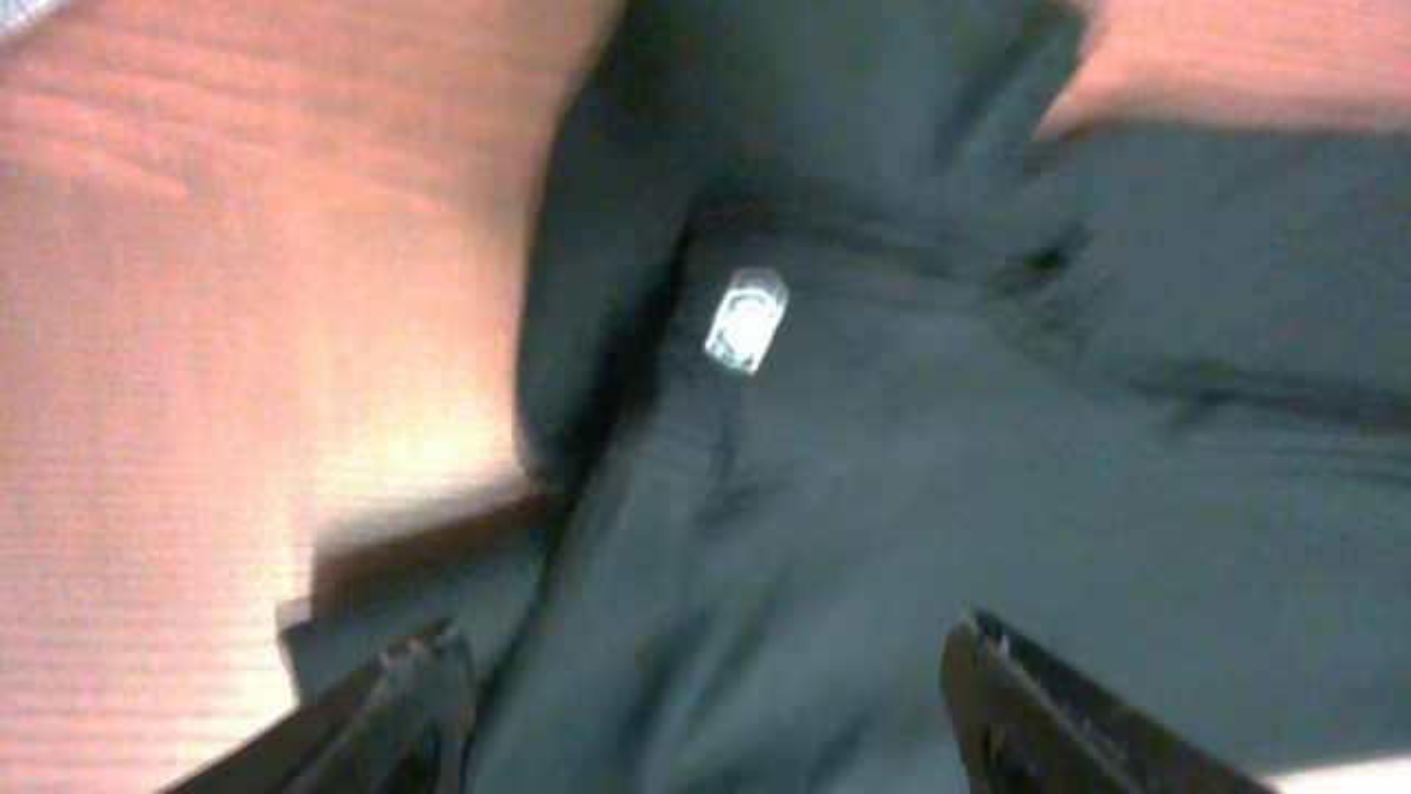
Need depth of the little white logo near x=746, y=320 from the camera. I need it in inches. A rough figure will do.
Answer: Roughly 10 inches
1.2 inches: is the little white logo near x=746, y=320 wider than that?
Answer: No
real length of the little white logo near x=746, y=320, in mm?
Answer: Roughly 37 millimeters
